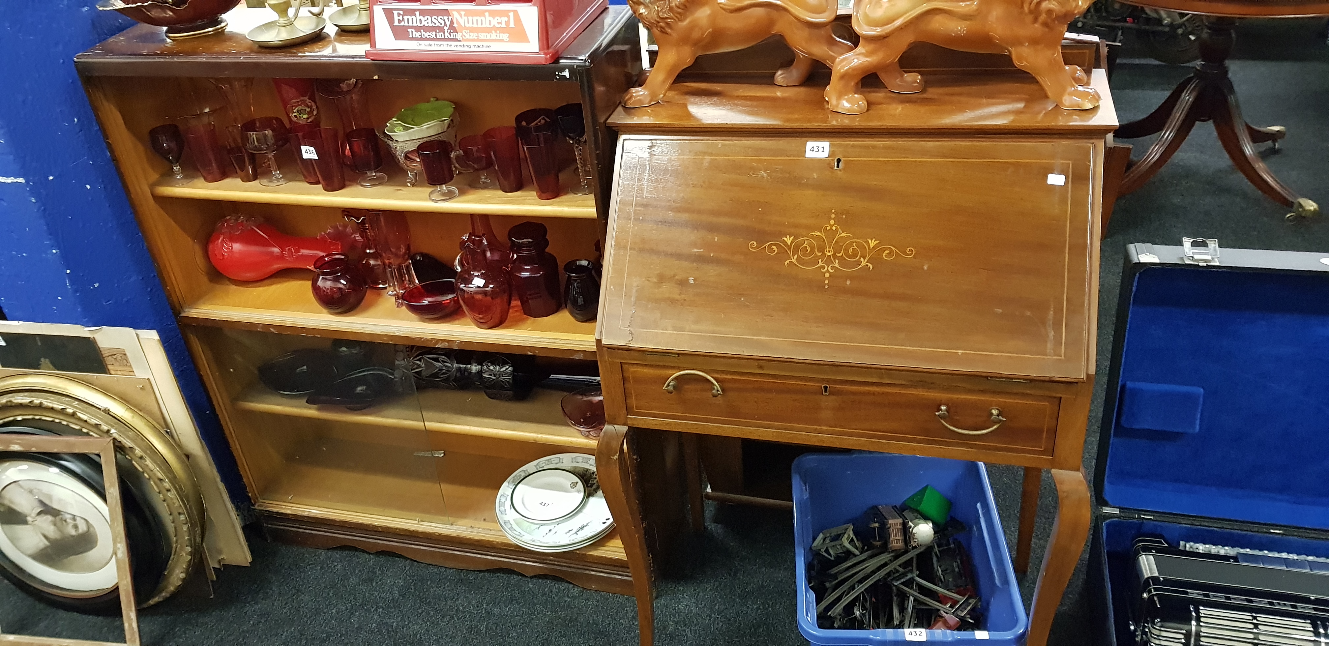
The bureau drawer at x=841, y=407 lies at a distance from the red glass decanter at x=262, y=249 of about 1.17 m.
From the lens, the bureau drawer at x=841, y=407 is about 1.64 m away.
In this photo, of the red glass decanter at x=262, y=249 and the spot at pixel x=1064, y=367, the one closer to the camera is the spot at pixel x=1064, y=367.
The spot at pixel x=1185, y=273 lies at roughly 1.70 m from the camera.
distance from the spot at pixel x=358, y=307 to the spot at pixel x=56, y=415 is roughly 0.59 m
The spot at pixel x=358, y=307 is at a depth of 2.04 m.
